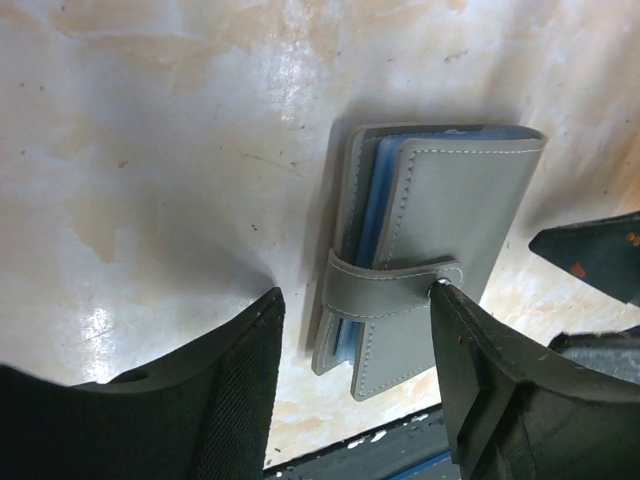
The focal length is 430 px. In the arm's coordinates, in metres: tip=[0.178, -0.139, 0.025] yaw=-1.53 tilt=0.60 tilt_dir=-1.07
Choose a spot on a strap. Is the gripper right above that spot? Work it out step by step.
Strap: pixel (369, 295)
Spot straight below the gripper: (363, 296)
Error right in the image ~ -0.002 m
Error up in the image ~ 0.006 m
Image right, in the arm's axes = (cos(yaw), sin(yaw)) = (cos(-1.53), sin(-1.53)) = (0.041, -0.999)
Image up, in the arm's axes = (-sin(yaw), cos(yaw)) = (0.999, 0.041)
Move = error right * image right + error up * image up = -0.002 * (0.041, -0.999) + 0.006 * (0.999, 0.041) = (0.006, 0.002) m
New position = tip + move = (0.178, -0.139) + (0.006, 0.002) = (0.184, -0.137) m
Length of the move = sqrt(0.006**2 + 0.002**2) = 0.006 m
Lined up (within 0.02 m)? 0.006 < 0.02, so yes
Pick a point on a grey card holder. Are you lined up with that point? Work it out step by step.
Grey card holder: pixel (460, 180)
Spot straight below the gripper: (363, 296)
Error right in the image ~ 0.033 m
Error up in the image ~ 0.038 m
Image right, in the arm's axes = (cos(yaw), sin(yaw)) = (cos(-1.53), sin(-1.53)) = (0.041, -0.999)
Image up, in the arm's axes = (-sin(yaw), cos(yaw)) = (0.999, 0.041)
Move = error right * image right + error up * image up = 0.033 * (0.041, -0.999) + 0.038 * (0.999, 0.041) = (0.039, -0.031) m
New position = tip + move = (0.178, -0.139) + (0.039, -0.031) = (0.217, -0.170) m
Length of the move = sqrt(0.039**2 + (-0.031)**2) = 0.050 m
Lined up (within 0.02 m)? 0.050 >= 0.02, so no
